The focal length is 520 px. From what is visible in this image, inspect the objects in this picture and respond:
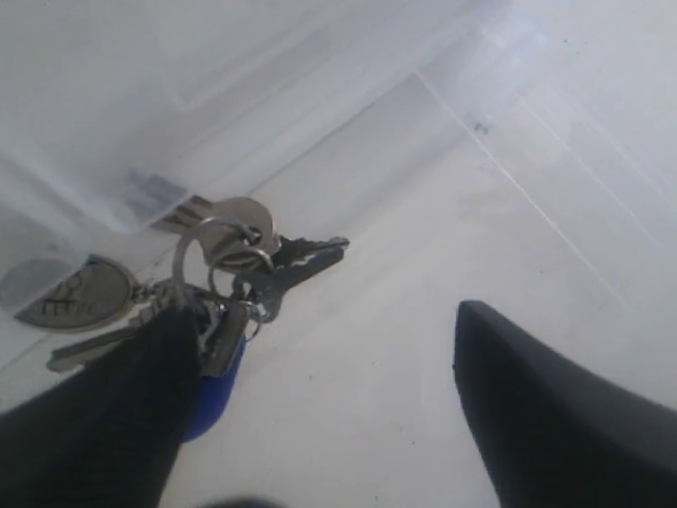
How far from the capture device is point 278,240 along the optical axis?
0.511ft

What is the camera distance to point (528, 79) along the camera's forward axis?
0.945 feet

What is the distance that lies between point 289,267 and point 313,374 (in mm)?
93

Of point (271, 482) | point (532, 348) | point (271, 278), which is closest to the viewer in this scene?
point (532, 348)

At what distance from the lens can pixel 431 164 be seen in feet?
0.869

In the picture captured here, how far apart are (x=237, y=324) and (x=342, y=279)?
103 mm

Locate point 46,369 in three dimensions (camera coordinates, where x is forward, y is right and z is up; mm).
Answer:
(229, -126, -61)

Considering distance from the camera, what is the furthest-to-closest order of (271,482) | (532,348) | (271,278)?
(271,482), (271,278), (532,348)

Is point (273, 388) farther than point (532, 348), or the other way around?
point (273, 388)

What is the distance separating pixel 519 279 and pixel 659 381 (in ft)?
0.245

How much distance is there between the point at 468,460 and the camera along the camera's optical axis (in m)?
0.220

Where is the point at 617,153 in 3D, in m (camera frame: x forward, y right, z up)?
(0.276, 0.147, 0.040)

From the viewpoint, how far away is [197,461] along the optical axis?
0.717 ft

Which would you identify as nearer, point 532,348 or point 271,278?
point 532,348

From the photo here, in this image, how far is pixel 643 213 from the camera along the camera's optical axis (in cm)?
26.6

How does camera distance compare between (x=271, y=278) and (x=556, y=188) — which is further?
(x=556, y=188)

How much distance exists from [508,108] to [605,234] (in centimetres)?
8.1

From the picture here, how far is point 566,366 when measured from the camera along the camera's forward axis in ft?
0.296

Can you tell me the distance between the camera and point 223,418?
0.224 metres

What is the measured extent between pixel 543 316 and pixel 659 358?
2.18 inches

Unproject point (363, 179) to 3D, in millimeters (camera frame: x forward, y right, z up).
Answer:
(261, 13, 26)

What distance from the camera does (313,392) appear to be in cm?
22.7
